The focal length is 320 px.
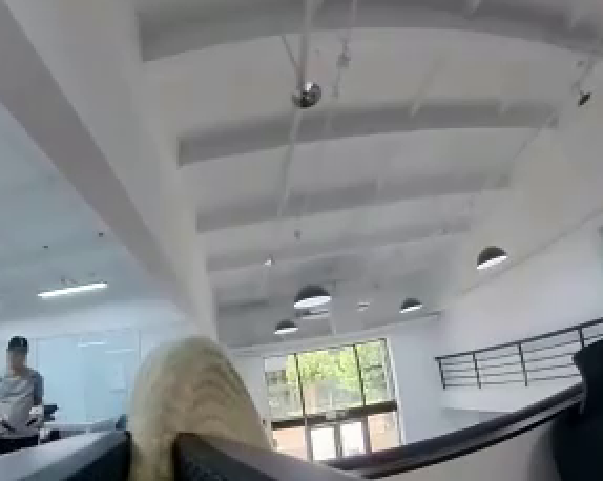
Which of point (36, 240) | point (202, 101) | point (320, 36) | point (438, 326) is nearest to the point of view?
point (320, 36)

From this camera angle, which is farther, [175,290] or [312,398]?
[312,398]

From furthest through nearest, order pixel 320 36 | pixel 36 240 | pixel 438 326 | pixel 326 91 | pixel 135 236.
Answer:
pixel 438 326, pixel 36 240, pixel 326 91, pixel 320 36, pixel 135 236

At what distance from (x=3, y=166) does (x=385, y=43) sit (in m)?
4.15

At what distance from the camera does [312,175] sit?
4678mm

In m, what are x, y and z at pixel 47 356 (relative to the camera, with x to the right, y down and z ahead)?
(-4.403, 2.077, 4.154)

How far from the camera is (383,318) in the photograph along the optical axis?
25.324 ft

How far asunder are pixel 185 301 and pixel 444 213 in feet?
17.50

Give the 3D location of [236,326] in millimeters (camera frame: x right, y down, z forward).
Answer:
(-1377, 1930, 6956)

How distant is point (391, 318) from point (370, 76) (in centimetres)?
569.5

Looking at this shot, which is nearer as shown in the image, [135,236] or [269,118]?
[135,236]

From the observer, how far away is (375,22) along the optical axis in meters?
2.53

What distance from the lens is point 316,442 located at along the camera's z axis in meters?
6.89

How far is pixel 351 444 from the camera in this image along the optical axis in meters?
7.01

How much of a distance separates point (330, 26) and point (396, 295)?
21.526ft

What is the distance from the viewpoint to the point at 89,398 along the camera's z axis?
410.3 centimetres

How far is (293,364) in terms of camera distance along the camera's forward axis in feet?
23.54

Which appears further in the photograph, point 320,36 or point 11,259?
point 11,259

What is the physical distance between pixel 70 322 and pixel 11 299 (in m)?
1.46

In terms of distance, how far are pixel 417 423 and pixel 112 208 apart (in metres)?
8.25

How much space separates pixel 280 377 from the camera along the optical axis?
6.98 metres

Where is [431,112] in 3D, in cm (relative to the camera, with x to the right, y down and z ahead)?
(170.5, -158.6, 421.4)

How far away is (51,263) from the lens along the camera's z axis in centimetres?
444.1
